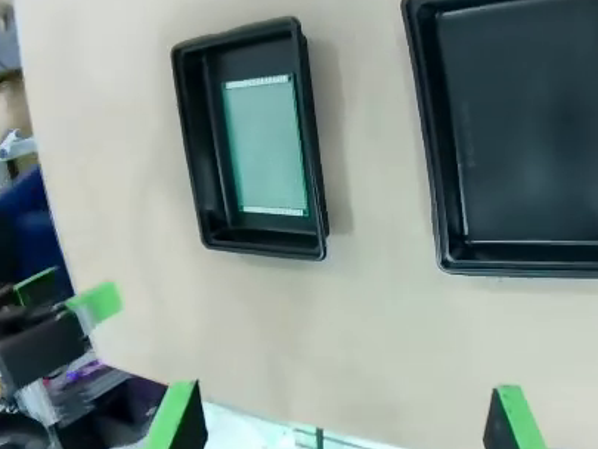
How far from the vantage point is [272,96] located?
17.13 inches

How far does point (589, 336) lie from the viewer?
1.089ft

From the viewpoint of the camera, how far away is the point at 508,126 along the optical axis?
0.33 metres

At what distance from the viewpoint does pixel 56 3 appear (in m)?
0.58

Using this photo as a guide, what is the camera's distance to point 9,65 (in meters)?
2.40

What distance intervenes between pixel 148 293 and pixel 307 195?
291 millimetres

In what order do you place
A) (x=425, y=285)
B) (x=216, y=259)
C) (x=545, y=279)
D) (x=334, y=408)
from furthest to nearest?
(x=216, y=259) → (x=334, y=408) → (x=425, y=285) → (x=545, y=279)

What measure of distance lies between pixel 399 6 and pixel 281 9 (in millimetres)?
104

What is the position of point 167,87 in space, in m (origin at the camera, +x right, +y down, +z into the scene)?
(-0.132, -0.136, 0.506)

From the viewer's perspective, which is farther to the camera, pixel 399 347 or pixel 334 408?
pixel 334 408

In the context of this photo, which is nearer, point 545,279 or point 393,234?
point 545,279

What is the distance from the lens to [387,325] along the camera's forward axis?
43.6 cm

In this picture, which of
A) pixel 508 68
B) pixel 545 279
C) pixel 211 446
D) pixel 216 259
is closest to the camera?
pixel 508 68

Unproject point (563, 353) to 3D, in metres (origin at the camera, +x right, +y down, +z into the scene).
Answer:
(0.194, 0.095, 0.348)

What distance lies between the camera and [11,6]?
2.31 meters

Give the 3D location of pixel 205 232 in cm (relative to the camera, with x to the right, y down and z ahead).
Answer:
(-8.7, 0.7, 48.9)

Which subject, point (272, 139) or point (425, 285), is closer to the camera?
point (425, 285)

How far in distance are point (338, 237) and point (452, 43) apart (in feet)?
0.60

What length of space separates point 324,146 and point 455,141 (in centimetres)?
11.2

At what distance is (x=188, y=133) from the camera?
1.524 feet

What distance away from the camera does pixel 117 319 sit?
70.1 centimetres

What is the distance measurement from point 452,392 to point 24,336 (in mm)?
331

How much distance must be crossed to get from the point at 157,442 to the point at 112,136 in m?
0.53
